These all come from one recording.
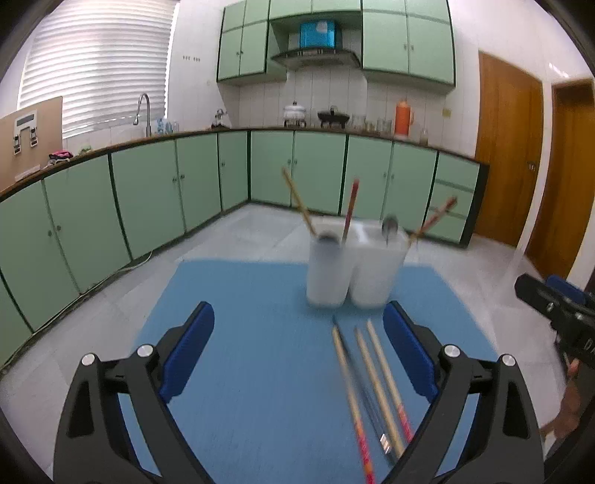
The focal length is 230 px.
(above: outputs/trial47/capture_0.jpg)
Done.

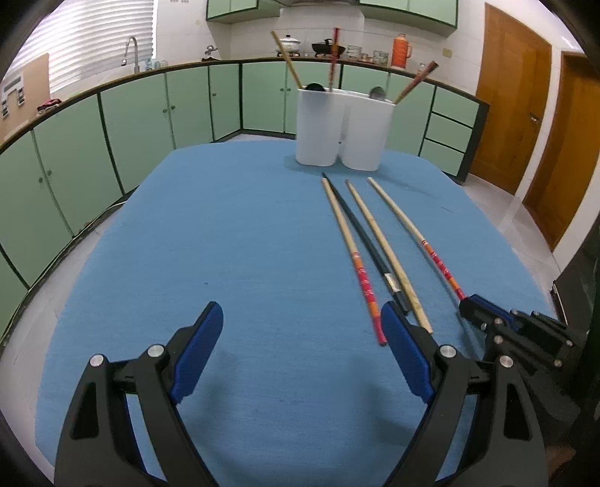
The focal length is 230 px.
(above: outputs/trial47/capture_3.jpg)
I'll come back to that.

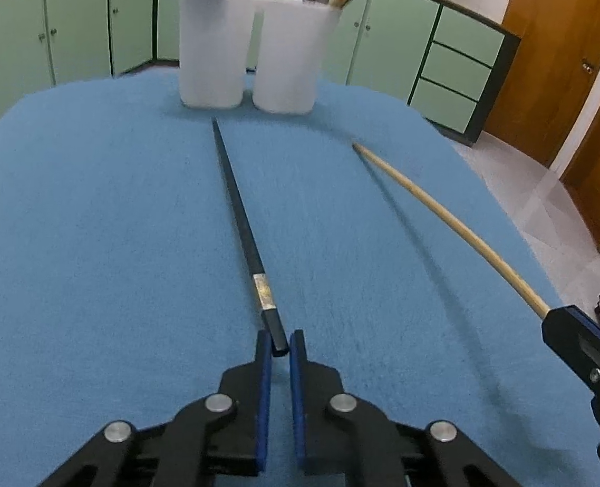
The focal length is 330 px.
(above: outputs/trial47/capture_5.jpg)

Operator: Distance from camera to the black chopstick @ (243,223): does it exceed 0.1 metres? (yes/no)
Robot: yes
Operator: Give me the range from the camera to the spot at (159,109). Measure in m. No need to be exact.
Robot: 0.3
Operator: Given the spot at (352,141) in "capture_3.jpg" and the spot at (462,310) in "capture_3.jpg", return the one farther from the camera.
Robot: spot at (352,141) in "capture_3.jpg"
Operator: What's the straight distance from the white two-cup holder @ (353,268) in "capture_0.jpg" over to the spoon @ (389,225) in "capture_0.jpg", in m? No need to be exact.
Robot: 0.1
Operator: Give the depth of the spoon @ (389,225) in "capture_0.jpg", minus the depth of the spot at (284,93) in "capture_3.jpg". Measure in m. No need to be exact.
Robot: -1.3
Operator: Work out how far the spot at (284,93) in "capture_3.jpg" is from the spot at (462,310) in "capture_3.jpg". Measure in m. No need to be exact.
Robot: 2.1
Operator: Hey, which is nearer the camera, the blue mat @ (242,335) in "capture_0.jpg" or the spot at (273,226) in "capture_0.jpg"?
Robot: blue mat @ (242,335) in "capture_0.jpg"
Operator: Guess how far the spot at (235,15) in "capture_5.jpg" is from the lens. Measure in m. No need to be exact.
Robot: 0.2
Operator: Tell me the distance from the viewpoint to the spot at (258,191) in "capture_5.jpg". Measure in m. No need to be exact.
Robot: 0.2
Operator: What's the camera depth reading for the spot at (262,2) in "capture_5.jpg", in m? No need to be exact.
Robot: 0.2
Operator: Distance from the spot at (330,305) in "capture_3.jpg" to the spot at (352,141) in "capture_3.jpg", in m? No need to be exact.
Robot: 0.3
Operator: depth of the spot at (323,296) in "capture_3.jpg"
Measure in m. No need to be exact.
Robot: 0.2
